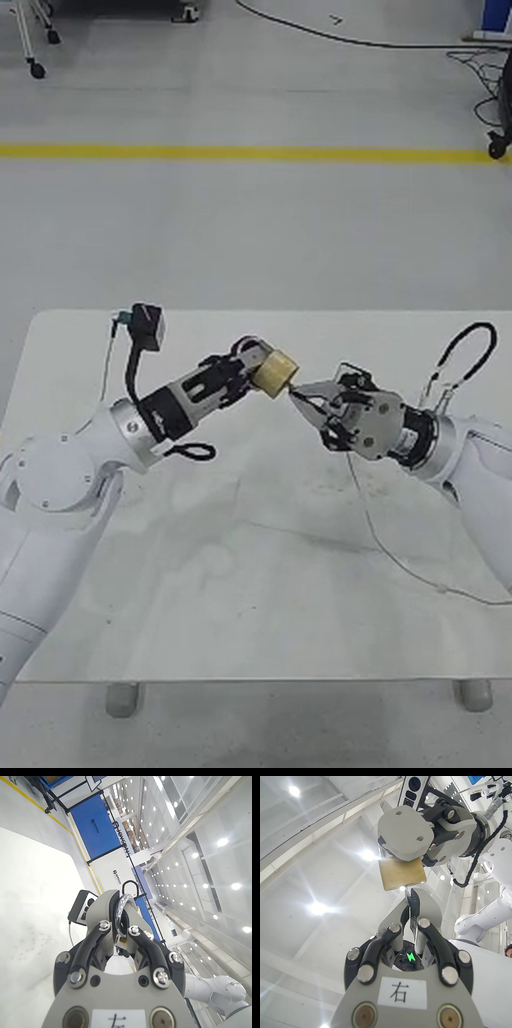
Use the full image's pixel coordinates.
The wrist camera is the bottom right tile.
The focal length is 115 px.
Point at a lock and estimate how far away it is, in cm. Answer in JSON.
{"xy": [402, 875], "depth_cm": 13.3}
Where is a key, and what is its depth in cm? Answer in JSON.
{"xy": [407, 895], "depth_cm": 13.9}
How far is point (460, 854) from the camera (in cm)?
22.5
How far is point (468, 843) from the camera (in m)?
0.204
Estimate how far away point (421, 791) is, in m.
0.153
